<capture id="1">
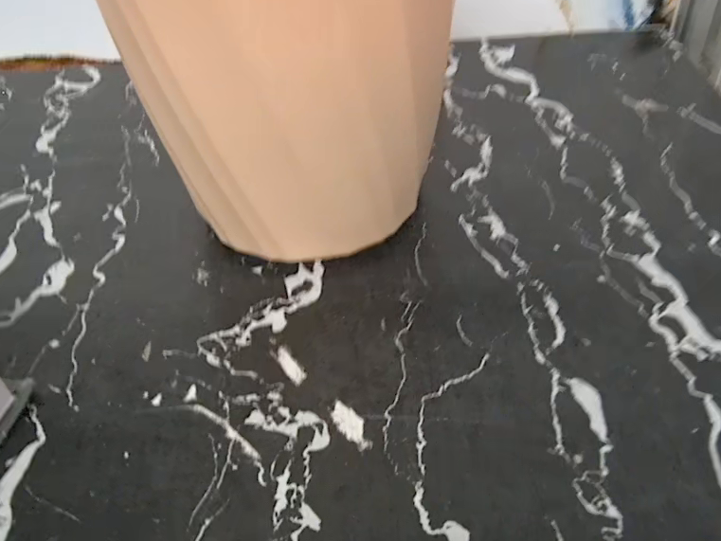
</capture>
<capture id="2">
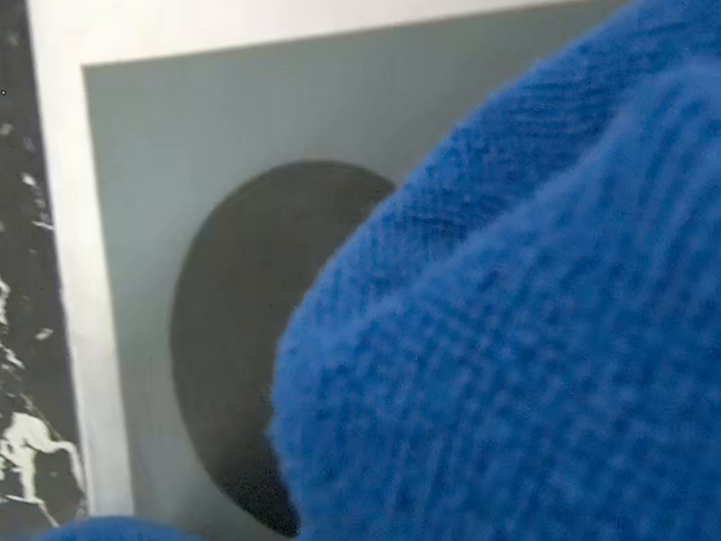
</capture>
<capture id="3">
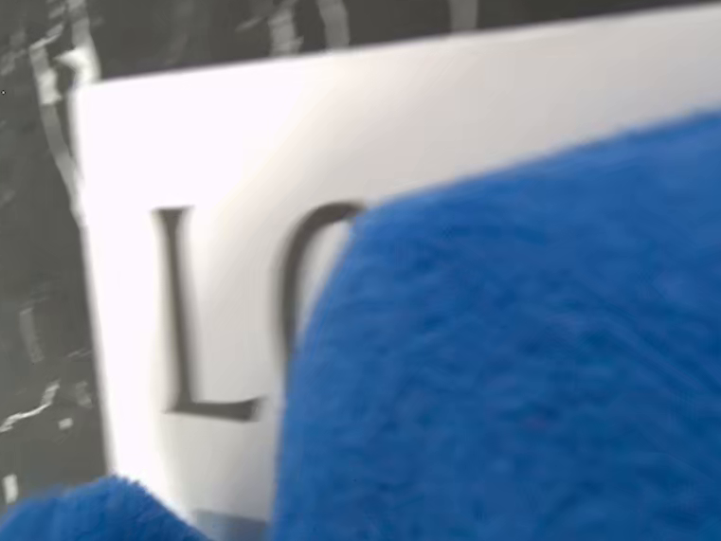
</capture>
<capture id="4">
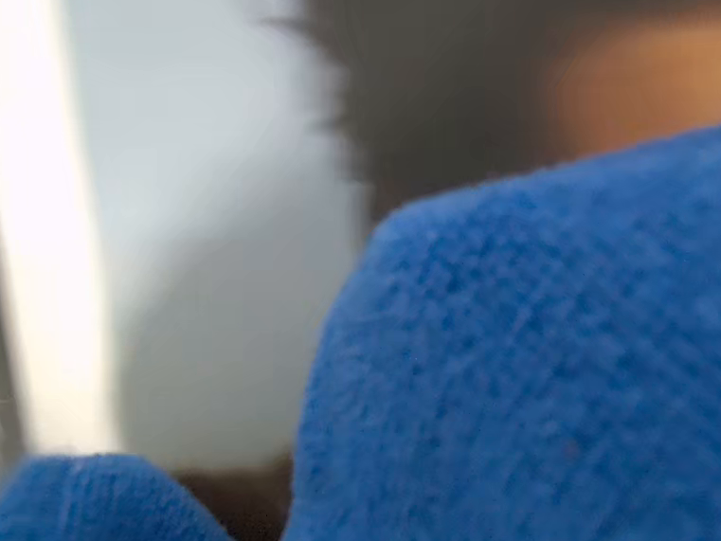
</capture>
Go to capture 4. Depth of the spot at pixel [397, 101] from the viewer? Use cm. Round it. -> 11 cm.
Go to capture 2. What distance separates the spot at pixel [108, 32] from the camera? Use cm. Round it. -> 14 cm.
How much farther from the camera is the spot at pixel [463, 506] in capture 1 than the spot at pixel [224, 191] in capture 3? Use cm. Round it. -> 5 cm.
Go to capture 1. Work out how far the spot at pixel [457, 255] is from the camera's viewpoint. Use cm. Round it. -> 28 cm.
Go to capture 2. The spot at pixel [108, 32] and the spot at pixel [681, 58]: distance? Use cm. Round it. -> 11 cm.
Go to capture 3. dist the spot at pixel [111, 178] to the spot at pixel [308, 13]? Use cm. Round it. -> 6 cm.
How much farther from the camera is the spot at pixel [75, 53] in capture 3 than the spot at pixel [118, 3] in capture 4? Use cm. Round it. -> 3 cm.
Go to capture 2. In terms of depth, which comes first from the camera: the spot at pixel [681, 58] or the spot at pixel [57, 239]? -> The spot at pixel [681, 58].
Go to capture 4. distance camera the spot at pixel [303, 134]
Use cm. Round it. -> 12 cm.
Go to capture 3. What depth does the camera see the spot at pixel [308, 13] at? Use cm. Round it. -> 13 cm.
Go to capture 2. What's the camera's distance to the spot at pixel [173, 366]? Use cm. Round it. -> 14 cm.
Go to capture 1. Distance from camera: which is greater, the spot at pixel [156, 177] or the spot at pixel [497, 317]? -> The spot at pixel [156, 177].
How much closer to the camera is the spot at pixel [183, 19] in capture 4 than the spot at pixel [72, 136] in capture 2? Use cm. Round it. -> 2 cm.
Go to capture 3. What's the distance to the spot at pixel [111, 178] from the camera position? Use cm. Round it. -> 16 cm.
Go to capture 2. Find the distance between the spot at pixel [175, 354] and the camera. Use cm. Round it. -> 14 cm.
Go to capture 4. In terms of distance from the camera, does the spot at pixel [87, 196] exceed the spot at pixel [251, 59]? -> Yes.
